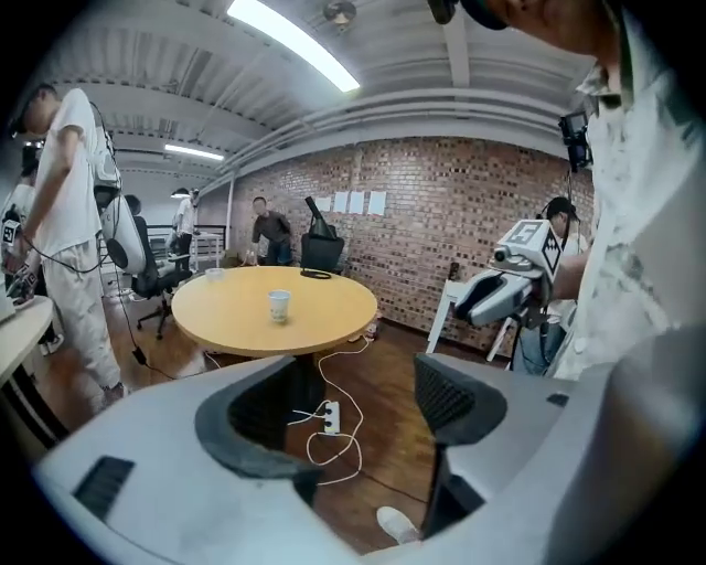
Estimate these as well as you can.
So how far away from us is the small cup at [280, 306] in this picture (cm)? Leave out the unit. 47.3
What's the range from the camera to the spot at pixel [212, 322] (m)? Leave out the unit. 0.377
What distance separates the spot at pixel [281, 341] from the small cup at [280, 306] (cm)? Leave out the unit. 12.5
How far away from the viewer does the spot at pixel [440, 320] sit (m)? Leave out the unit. 1.234
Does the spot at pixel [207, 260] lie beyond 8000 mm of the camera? no
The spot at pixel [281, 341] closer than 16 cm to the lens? no
